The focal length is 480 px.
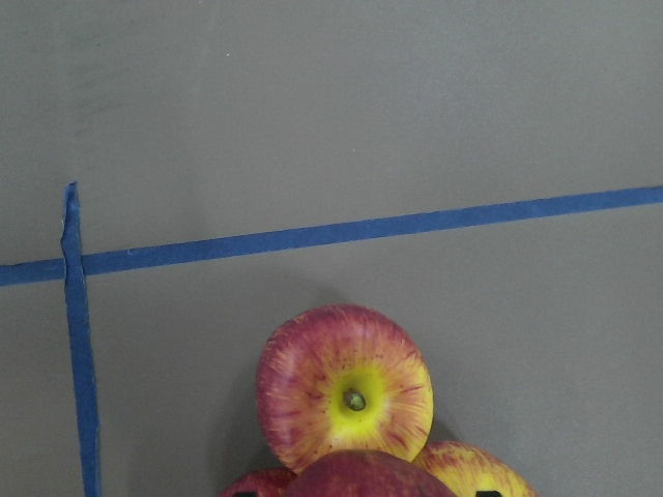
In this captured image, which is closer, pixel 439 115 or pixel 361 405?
pixel 361 405

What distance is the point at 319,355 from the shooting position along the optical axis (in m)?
0.173

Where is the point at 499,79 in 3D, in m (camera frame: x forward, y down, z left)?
(0.261, -0.093, -0.091)

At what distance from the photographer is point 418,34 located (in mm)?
259

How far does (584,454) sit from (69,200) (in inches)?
11.33

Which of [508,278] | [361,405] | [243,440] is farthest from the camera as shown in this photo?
[508,278]

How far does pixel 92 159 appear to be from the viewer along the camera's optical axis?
0.235m

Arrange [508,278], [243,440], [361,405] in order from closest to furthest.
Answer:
[361,405], [243,440], [508,278]

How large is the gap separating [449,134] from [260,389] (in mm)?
163

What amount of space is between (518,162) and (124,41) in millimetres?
213

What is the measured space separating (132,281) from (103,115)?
8.3 cm

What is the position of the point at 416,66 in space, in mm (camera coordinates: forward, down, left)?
(257, -98, -46)

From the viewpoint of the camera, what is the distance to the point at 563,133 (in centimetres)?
26.2

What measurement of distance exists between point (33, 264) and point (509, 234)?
23.7cm

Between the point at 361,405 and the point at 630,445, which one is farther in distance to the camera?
the point at 630,445

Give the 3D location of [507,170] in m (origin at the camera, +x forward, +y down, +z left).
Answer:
(0.257, -0.043, -0.094)

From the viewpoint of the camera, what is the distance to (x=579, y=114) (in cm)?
26.4

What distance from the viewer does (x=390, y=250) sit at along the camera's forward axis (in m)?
0.246

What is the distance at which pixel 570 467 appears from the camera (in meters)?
0.245

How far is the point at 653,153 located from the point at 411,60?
145 millimetres

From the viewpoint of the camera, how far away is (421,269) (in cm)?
24.7

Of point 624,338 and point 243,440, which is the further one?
point 624,338

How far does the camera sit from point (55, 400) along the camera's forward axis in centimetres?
22.3
